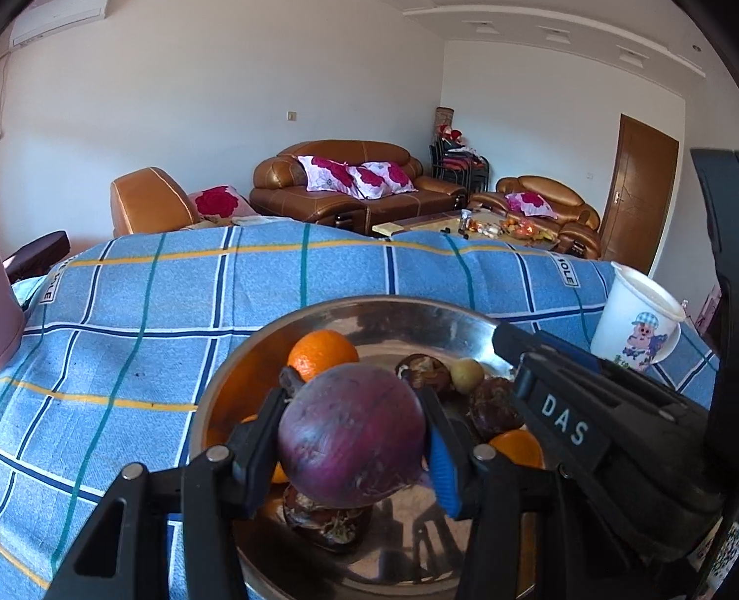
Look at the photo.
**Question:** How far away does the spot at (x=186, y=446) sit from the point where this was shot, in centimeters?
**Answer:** around 14.4 centimeters

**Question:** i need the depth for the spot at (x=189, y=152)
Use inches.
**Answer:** around 71.3 inches

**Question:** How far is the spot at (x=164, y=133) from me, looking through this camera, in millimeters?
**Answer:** around 1592 millimeters

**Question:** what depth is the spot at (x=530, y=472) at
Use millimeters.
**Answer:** around 67 millimeters

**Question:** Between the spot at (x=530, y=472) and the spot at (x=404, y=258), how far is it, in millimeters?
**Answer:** around 230 millimeters

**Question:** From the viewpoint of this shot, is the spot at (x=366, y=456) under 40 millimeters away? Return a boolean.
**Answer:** false

